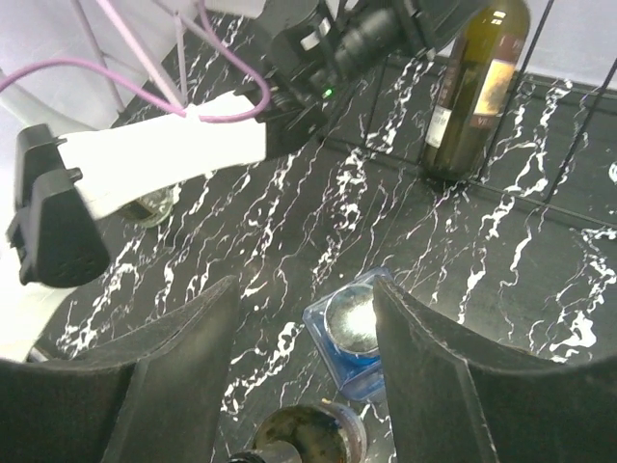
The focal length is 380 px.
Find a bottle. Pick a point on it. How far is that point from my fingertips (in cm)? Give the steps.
Where the fingertips would meet: pixel (305, 285), depth ≈ 14.9 cm
Bottle: pixel (487, 50), depth ≈ 41.5 cm
Forward = object depth − fingertip depth = 41.5 − 14.9 = 26.6 cm
Right of the fingertips ≈ 20.0 cm
Down from the fingertips ≈ -22.5 cm
Total distance = √(forward² + right² + down²) = √(26.6² + 20.0² + (-22.5)²) = 40.2 cm
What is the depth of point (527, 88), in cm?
56.5
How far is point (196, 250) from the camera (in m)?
0.587
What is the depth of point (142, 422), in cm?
6.3
